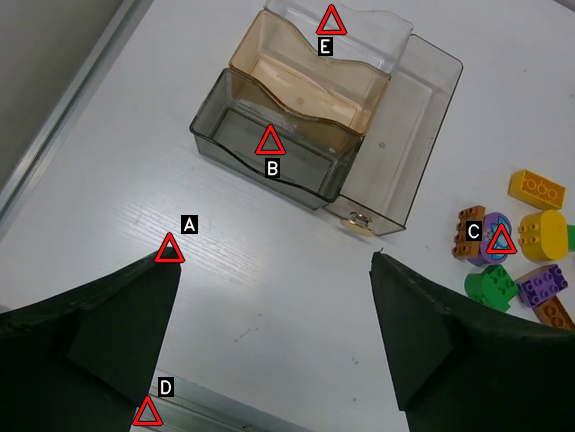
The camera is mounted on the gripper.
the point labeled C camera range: 16.3 inches
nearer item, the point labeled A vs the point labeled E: the point labeled A
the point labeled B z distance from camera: 16.5 inches
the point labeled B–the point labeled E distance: 7.6 inches
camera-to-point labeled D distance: 13.8 inches
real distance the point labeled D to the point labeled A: 6.5 inches
